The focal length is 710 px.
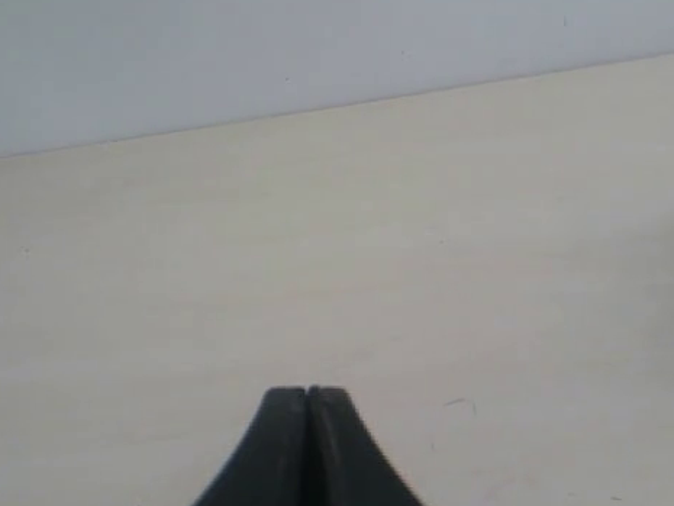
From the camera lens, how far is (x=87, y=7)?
57.9 cm

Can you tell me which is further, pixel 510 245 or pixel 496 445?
pixel 510 245

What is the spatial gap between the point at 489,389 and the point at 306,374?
0.094 m

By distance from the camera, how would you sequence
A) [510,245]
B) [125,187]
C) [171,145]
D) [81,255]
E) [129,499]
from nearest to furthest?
[129,499], [510,245], [81,255], [125,187], [171,145]

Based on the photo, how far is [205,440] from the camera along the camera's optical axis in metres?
0.351

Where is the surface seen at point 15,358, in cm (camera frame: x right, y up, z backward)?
(-19.1, -6.3, -41.9)

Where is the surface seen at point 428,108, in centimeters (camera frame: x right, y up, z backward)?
(8.0, 12.7, -62.8)

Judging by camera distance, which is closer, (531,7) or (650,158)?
(650,158)

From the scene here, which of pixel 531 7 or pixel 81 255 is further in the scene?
pixel 531 7

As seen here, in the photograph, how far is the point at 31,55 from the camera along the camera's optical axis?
0.600 meters

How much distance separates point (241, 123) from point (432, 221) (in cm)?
24.7

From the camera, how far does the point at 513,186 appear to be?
50.5cm

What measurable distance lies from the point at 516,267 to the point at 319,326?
12.4 centimetres

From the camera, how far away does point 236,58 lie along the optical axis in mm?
618

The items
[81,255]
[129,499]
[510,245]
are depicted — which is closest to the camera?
[129,499]

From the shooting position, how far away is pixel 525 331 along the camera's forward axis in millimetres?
387

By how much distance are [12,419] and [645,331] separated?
336 millimetres

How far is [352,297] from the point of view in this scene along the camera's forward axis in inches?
16.80

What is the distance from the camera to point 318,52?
62.2cm

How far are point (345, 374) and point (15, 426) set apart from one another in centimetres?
17.7

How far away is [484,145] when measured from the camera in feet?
1.834

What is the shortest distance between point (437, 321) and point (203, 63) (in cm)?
34.3

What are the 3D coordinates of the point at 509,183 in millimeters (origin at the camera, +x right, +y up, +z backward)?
(121, 49, -509)
